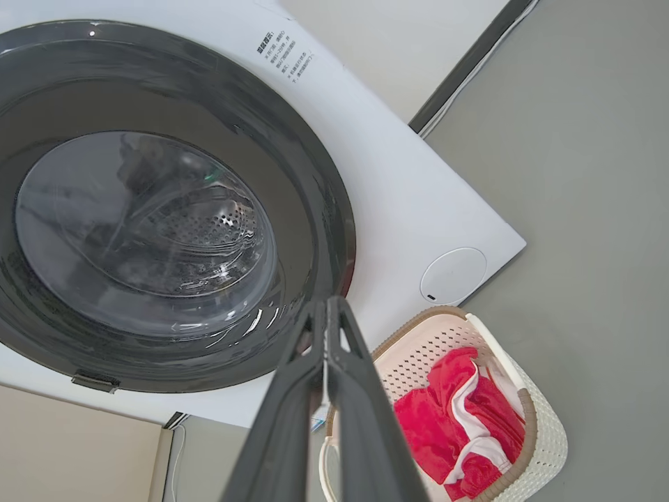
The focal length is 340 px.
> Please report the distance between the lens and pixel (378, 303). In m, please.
Estimated at 0.528 m.
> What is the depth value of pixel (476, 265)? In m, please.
Close to 0.527 m.
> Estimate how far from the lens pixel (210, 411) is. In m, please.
About 0.617 m.
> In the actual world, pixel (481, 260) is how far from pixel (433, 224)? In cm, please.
It's about 11.8 cm.
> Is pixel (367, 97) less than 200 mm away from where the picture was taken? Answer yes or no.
no
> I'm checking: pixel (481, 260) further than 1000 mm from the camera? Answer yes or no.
no
